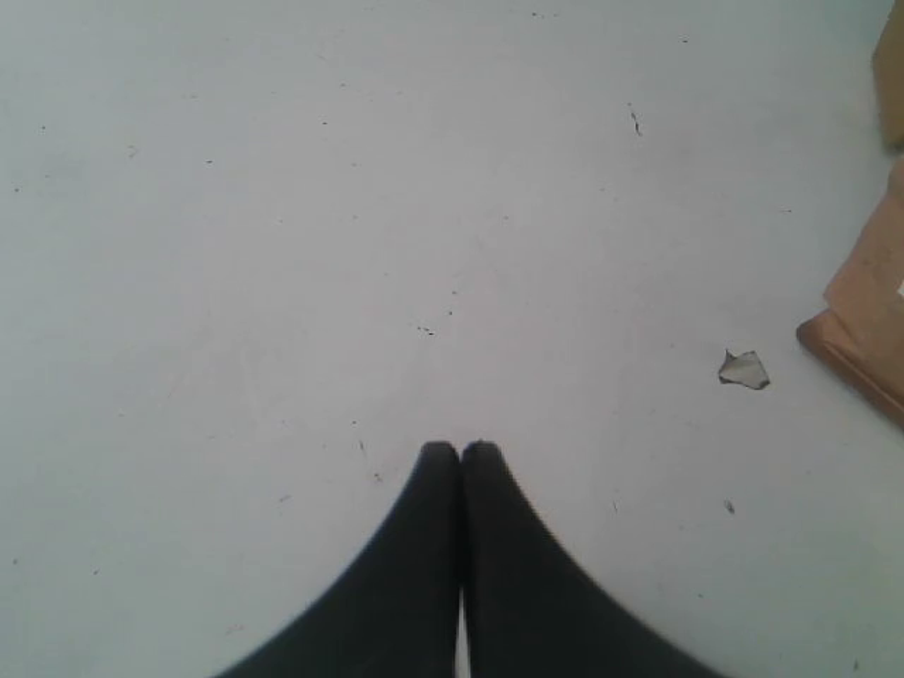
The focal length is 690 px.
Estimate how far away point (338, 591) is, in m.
0.075
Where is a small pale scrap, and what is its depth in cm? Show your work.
Location: (745, 370)
Edge pixels: (719, 369), (764, 371)
Apparent size = √((764 - 719)² + (371 - 369)²) = 45 px
Physical size ≈ 1.9 cm
Depth = focal length · physical size / apparent size = 690 · 1.9 / 45 = 29.1 cm
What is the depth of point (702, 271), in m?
0.359
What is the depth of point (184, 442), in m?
0.292
